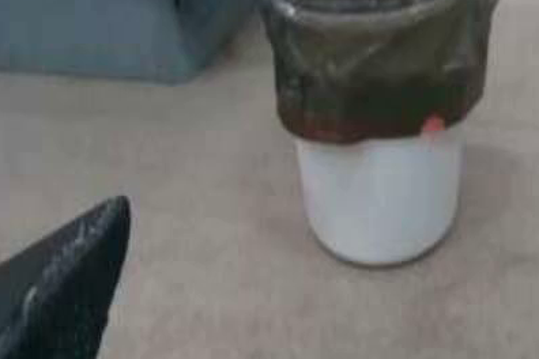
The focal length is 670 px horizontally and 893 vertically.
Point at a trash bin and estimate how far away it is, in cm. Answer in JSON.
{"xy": [338, 36], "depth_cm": 65.9}
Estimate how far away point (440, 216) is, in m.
0.800
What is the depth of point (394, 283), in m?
0.783
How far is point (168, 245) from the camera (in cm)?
86.6
